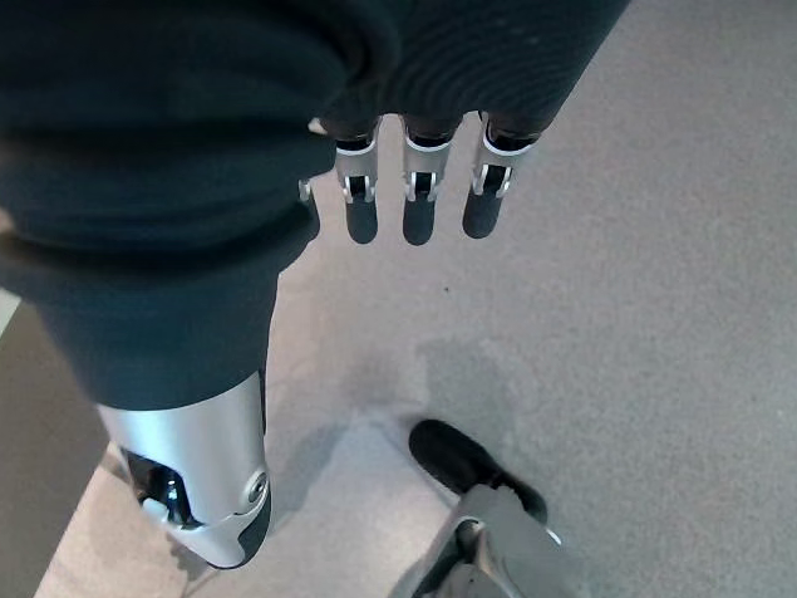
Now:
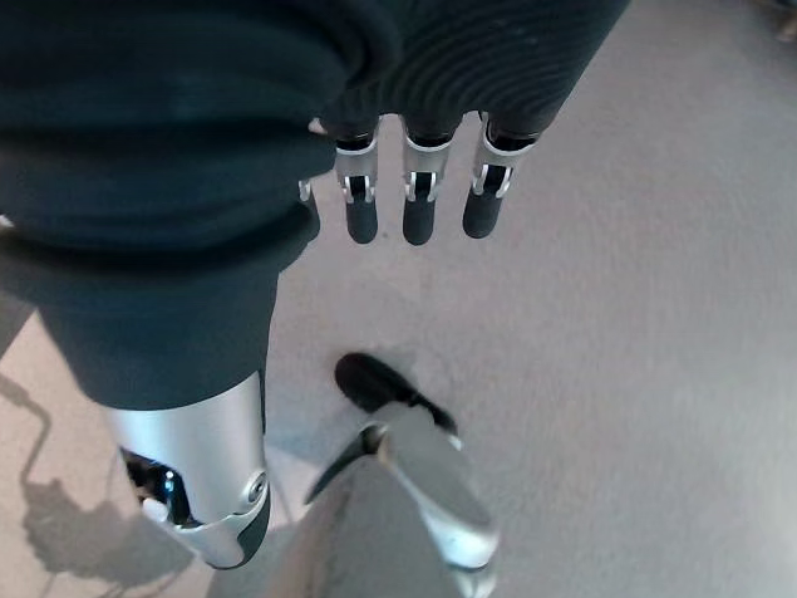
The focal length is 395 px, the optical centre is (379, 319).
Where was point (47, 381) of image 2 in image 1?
hidden
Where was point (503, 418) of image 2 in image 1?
[604, 489]
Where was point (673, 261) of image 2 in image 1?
[796, 288]
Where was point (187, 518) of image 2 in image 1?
on the gripper
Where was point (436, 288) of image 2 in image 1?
[508, 343]
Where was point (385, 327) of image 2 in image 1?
[457, 390]
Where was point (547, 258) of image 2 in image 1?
[637, 298]
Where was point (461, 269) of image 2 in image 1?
[535, 320]
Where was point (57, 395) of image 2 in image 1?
hidden
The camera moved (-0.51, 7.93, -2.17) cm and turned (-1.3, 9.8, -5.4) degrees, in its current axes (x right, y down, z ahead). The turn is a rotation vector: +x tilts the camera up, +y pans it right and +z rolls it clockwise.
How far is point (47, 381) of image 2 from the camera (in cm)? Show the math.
Match in image 1: hidden, so can't triangulate
Estimated depth ≈ 60.6 cm
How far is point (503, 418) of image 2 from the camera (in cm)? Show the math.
Match in image 1: (604, 489)
Lens distortion: small
With the camera's turn undone = (604, 489) rotated by (1.3, -9.8, 5.4) degrees = (506, 482)
Disparity in y = 482 - 418 = 64 px
Pixels from centre = 482 - 319 = 163 px
Depth = (focal length · move down - pixels from centre · move ahead) / disparity = (395 · 7.93 - 163 · (-2.17)) / 64 = (3132.35 - (-353.71)) / 64 = 3486.06 / 64 = 54.5 cm
